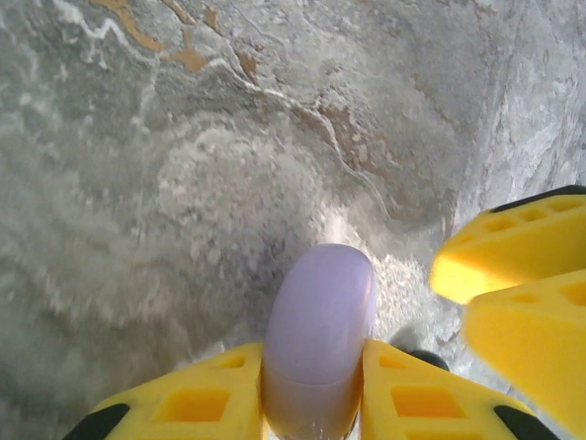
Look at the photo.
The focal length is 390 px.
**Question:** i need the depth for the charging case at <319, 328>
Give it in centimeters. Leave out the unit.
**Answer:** 7.6

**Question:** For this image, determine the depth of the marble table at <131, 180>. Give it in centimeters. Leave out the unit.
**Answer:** 7.8

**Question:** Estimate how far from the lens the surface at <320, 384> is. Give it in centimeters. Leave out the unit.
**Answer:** 7.5

